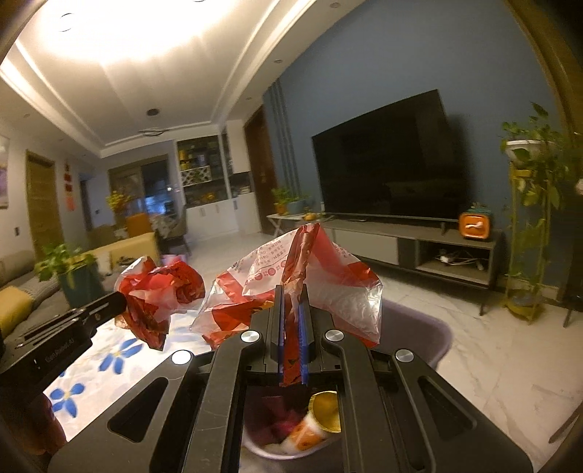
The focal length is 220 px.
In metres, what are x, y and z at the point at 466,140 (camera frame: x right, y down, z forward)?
(1.133, -0.634, 1.022)

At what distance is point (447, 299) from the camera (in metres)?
1.098

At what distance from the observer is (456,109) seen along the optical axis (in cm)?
98.6

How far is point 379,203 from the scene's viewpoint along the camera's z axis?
170.0 cm

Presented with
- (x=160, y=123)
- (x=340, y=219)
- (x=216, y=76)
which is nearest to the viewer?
(x=340, y=219)

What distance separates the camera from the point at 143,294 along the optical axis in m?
0.156

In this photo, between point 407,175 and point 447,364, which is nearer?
point 447,364

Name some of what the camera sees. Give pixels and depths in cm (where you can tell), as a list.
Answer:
- pale purple trash bin (418, 331): 22.1 cm
- gold lid (324, 411)
- grey console (418, 247): 120.0 cm

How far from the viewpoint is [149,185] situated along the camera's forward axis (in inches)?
166.07

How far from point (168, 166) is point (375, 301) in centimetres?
533.5

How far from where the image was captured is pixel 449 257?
111.1cm

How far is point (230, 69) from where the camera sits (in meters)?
2.459

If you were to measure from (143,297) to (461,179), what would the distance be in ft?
4.885

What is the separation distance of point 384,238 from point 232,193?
13.389 ft

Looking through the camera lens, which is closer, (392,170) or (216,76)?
(392,170)

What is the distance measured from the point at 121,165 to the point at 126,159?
165 mm

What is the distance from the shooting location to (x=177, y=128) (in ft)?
13.701

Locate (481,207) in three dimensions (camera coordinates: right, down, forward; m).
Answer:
(1.132, -0.189, 0.972)
